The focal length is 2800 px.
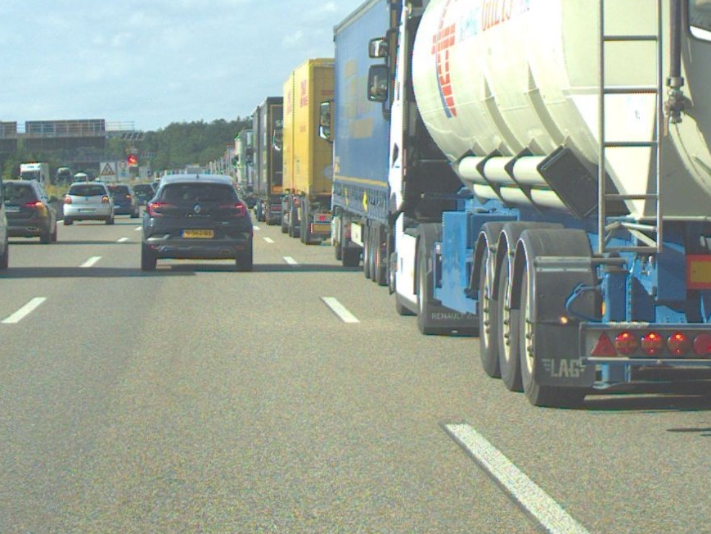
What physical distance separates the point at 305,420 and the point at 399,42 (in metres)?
13.7

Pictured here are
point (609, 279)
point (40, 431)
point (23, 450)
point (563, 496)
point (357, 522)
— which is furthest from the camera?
point (609, 279)

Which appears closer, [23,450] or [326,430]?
[23,450]

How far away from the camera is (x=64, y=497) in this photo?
13.2 m

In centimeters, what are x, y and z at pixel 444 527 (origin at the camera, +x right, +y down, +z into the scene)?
(39, 113, 1224)

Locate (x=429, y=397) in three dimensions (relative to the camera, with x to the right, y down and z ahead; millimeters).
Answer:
(502, 885, 19260)

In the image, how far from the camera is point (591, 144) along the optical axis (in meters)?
18.1

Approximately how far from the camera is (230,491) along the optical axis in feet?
44.5

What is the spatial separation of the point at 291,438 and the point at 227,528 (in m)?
4.15

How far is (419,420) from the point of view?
17.6m

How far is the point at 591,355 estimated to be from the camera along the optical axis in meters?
17.8

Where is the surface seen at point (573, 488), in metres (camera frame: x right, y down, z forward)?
(1.06, 1.07, 13.76)

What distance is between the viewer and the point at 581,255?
18.0m

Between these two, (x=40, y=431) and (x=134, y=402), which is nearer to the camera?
(x=40, y=431)

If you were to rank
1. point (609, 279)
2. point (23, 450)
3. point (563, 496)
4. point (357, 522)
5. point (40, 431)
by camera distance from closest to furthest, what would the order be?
point (357, 522) → point (563, 496) → point (23, 450) → point (40, 431) → point (609, 279)

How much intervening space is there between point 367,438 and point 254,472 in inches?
75.6

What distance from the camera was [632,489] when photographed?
45.4ft

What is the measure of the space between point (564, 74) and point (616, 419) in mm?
2346

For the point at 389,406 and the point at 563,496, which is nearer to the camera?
the point at 563,496

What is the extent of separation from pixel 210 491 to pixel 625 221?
20.7 feet

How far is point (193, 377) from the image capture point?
2113 cm

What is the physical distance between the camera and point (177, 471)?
571 inches

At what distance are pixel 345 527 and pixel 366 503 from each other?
865 mm
